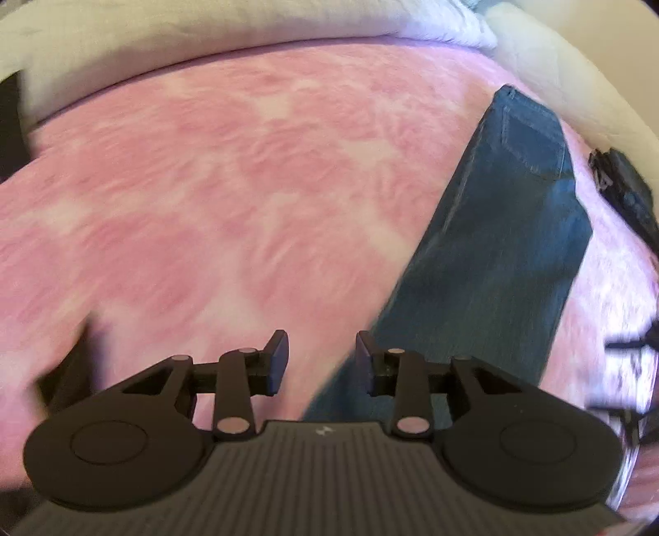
Query: Judging from the image, how far is the jeans at (494, 256) from the pink rose-pattern blanket at (206, 186)?
Result: Roughly 299 millimetres
Query: Of the two, the jeans at (494, 256) and the point at (230, 224), which one is farther back?
Result: The jeans at (494, 256)
Query: Estimate the camera's range to the pink rose-pattern blanket at (206, 186).
Result: Roughly 258 millimetres
Query: What's the range from the camera to the point at (271, 153)?
Result: Roughly 296 millimetres
